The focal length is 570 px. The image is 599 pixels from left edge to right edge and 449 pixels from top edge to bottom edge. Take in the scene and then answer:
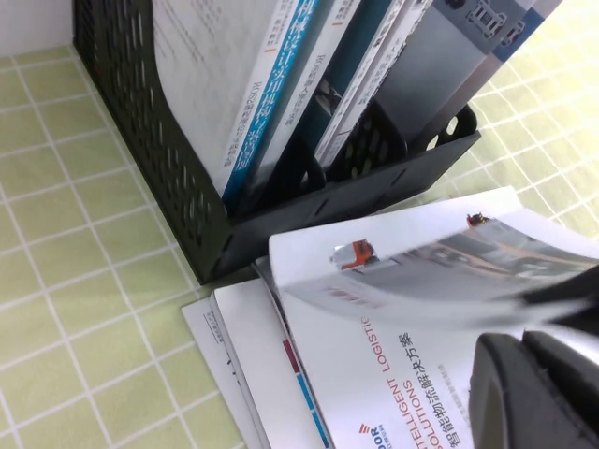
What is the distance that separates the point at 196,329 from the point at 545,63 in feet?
1.947

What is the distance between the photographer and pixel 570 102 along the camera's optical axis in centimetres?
73.4

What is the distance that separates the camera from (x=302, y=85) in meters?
0.348

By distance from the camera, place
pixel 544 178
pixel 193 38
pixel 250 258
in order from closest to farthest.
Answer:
pixel 193 38
pixel 250 258
pixel 544 178

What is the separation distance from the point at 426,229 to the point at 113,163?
11.43 inches

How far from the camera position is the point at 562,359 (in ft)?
0.328

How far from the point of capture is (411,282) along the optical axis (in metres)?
0.490

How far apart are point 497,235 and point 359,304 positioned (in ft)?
0.622

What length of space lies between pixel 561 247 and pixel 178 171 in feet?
1.313

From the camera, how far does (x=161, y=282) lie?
0.453 m

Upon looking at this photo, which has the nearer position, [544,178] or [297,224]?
[297,224]

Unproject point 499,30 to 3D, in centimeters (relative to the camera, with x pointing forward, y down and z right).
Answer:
(42.7, -14.9, 14.7)

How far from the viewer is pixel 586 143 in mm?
704

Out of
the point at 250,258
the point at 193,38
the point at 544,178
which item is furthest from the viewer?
the point at 544,178

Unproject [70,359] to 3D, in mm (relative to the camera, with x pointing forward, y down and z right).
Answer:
(404, 91, -162)

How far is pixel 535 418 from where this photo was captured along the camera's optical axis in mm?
82

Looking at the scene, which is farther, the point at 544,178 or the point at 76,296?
the point at 544,178

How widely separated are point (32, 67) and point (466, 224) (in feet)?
1.423

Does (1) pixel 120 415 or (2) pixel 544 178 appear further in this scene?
(2) pixel 544 178

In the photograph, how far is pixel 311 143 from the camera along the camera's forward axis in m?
0.424

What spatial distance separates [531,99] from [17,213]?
0.592 meters

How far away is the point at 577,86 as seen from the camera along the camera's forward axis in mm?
755

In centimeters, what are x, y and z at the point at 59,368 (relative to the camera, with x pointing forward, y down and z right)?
(39.9, 9.6, -16.8)
